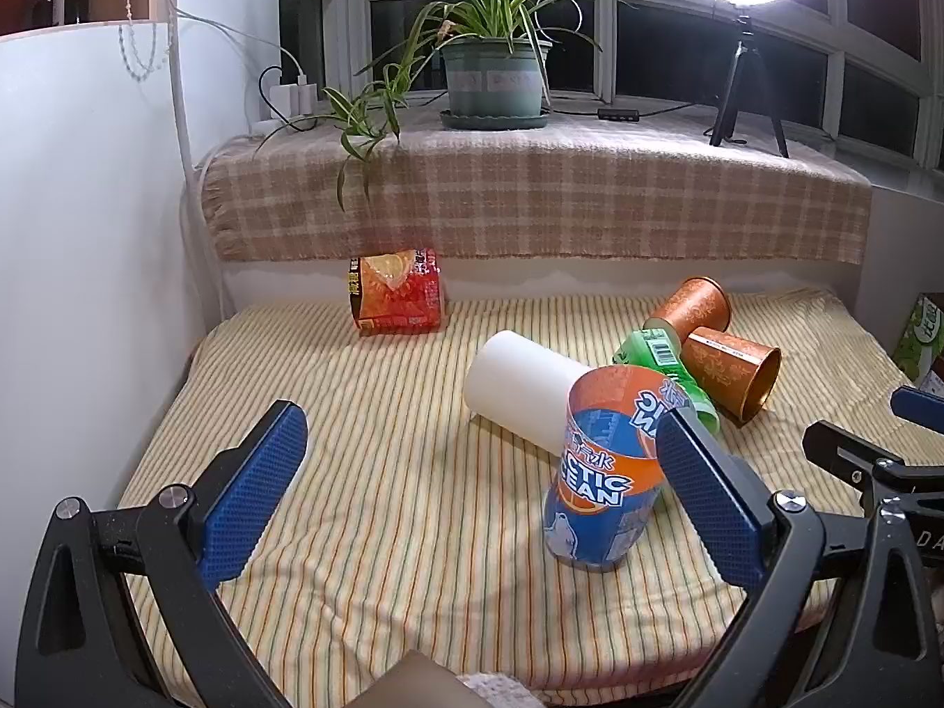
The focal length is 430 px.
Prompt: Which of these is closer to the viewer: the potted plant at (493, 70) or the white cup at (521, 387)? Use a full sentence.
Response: In the comparison between the potted plant at (493, 70) and the white cup at (521, 387), the closer to the camera is the white cup.

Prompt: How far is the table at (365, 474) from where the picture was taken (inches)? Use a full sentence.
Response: The table at (365, 474) lies at roughly 11.6 inches from the camera.

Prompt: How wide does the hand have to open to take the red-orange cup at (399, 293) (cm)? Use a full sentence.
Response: The width across the red-orange cup at (399, 293) works out to 9.5 centimetres.

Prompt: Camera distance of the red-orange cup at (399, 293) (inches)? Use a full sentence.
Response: From where the picture was taken, the red-orange cup at (399, 293) is about 16.8 inches away.

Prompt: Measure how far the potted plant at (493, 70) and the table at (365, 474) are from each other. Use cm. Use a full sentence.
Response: The distance of the potted plant at (493, 70) from the table at (365, 474) is about 45.4 centimetres.

